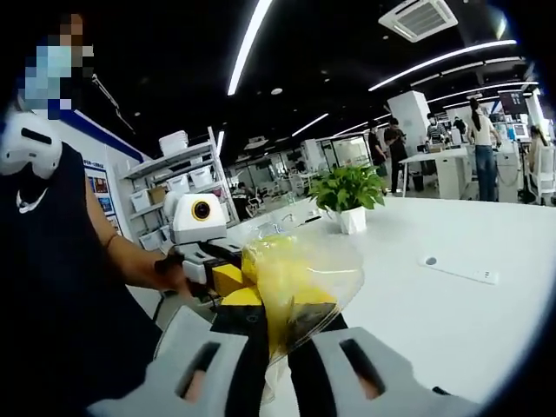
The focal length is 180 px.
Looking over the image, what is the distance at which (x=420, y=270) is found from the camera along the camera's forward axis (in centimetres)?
40.9

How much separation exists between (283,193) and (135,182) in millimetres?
4563

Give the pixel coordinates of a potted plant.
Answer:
(347, 195)

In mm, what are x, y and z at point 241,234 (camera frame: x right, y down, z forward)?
(-299, 222, 1402)

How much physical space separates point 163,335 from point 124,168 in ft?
9.880

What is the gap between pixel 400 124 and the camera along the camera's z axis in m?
4.042

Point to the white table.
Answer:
(487, 339)

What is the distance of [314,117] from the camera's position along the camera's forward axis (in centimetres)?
516.7

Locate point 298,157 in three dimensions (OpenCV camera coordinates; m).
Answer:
(0.636, -1.605, 5.970)

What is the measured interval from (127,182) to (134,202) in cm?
57.6

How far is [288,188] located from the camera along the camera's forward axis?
6.121 metres

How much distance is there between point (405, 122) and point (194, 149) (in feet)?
17.152

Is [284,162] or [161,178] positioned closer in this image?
[161,178]

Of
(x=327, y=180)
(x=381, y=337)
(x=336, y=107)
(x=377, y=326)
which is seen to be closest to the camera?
(x=381, y=337)

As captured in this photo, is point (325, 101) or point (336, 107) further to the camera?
point (336, 107)

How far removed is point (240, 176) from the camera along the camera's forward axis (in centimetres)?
589.4

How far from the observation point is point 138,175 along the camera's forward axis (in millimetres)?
2160

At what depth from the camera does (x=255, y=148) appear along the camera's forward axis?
5916 millimetres

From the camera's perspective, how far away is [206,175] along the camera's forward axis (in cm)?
221.3
